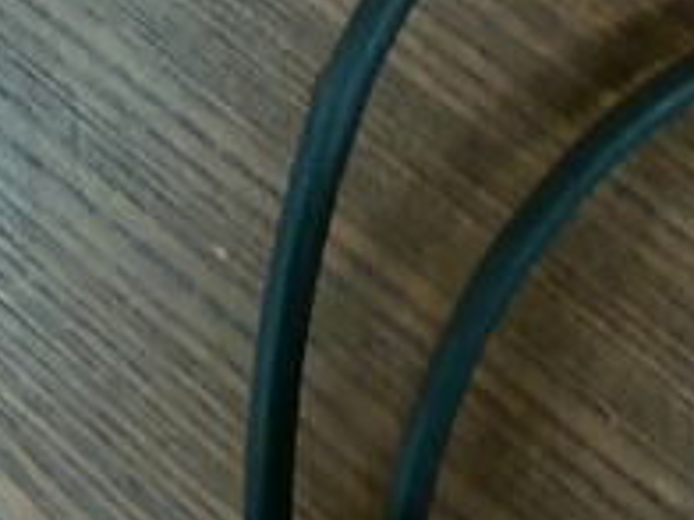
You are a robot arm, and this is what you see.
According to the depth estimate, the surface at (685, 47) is 11 centimetres from the camera.
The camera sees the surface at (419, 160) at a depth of 11 centimetres.
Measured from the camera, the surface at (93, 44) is 12 centimetres away.
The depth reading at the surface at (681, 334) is 11 centimetres.
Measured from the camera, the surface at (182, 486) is 12 centimetres away.
